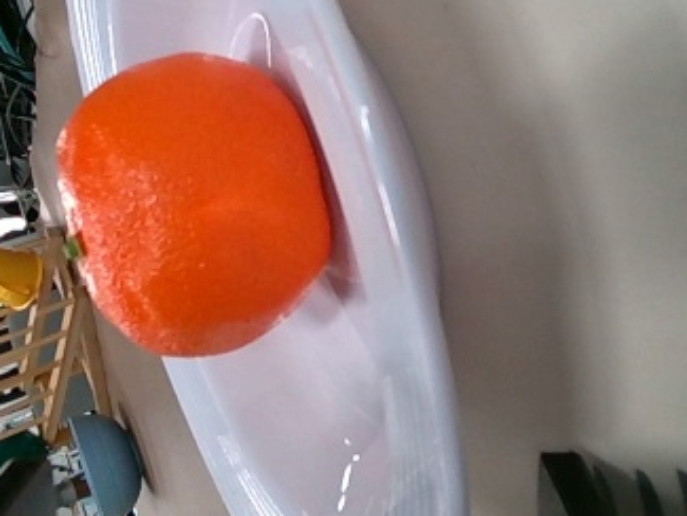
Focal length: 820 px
Subtracting the depth of the point at column 235, row 197 from that of the point at column 242, row 413 gives 0.09 m.
Measured from the camera, the point at column 512, row 415 is 0.17 m away.
The estimated depth of the point at column 89, row 30 from the camera is 0.25 m.
The point at column 518, row 396 and the point at column 282, row 119 differ in depth, and the closer of them is the point at column 518, row 396.
The distance from the point at column 512, row 415 to the point at column 235, row 197 is 0.07 m.
